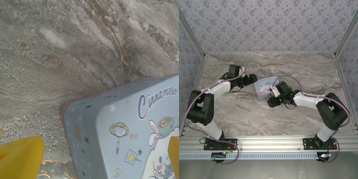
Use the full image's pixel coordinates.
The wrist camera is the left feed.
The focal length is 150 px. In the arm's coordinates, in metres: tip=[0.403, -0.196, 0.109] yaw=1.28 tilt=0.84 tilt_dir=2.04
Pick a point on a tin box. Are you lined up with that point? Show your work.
Tin box: pixel (139, 122)
Going straight down, the gripper lands at: (54, 126)
Gap right in the picture ≈ 0.054 m
Gap up in the picture ≈ 0.008 m
Picture right, in the arm's axes = (cos(yaw), sin(yaw)) = (cos(1.28), sin(1.28)) = (0.287, 0.958)
Picture up, in the arm's axes = (-sin(yaw), cos(yaw)) = (-0.958, 0.287)
Move = gap right × picture right + gap up × picture up = 0.054 × (0.287, 0.958) + 0.008 × (-0.958, 0.287) = (0.008, 0.054) m
New position = tip + move = (0.403, -0.196) + (0.008, 0.054) = (0.411, -0.142) m
Distance to move = √(0.008² + 0.054²) = 0.055 m
Lined up (within 0.02 m)? 0.055 ≥ 0.02, so no
